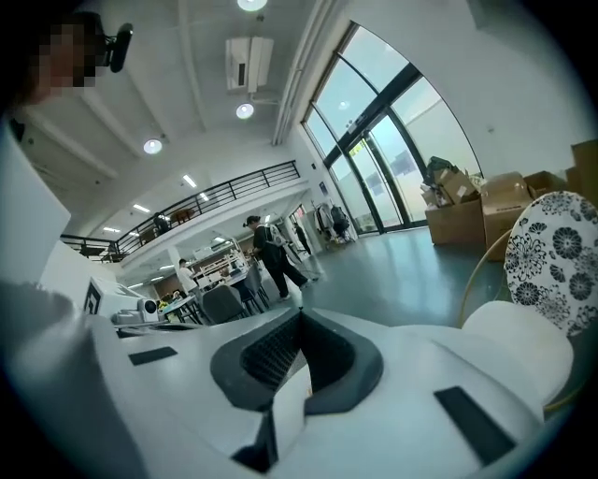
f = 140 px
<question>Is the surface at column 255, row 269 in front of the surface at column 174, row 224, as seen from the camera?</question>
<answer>yes</answer>
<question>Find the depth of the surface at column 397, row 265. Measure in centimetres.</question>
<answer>around 177 cm</answer>
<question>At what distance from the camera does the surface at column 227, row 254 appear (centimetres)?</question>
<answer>around 443 cm</answer>
